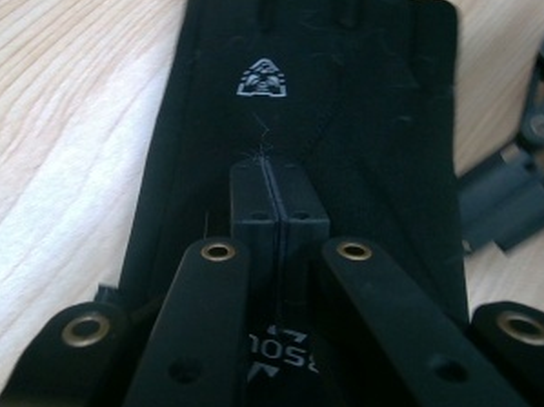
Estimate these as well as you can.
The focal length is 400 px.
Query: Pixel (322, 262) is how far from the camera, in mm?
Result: 74
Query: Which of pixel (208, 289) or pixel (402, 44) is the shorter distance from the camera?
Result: pixel (208, 289)
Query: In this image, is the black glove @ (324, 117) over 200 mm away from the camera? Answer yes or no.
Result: no
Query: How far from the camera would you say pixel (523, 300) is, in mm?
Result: 148
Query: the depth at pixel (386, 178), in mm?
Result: 115
